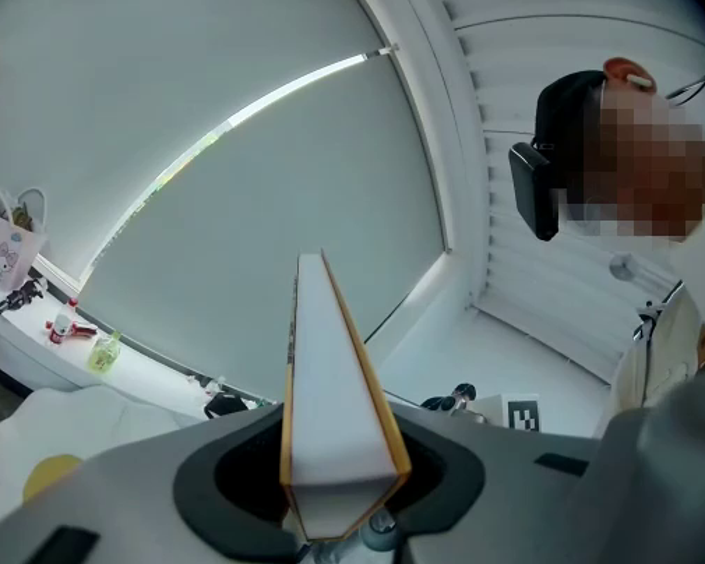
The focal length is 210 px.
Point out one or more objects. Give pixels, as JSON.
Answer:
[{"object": "pale window blind", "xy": [193, 131]}]

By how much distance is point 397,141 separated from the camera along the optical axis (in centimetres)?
115.2

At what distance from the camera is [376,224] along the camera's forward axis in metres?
1.273

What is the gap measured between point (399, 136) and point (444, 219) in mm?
790

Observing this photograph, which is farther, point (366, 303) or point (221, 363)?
point (366, 303)

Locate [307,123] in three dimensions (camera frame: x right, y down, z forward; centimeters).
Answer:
(-17.5, -70.4, 81.3)

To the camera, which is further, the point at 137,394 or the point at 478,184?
the point at 478,184

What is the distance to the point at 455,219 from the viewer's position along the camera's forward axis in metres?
1.785

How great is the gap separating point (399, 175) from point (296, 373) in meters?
1.397

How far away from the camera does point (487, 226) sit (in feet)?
5.835

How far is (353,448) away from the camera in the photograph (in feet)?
0.194

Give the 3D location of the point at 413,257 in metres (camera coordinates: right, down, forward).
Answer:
(0.480, -0.193, 1.653)

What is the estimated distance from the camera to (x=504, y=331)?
2.179 metres

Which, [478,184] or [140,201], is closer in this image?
[140,201]

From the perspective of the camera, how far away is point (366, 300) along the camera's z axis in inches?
58.42

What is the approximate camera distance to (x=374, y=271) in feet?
4.672

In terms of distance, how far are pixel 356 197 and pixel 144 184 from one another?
0.965m

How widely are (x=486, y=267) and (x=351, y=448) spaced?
99.12 inches
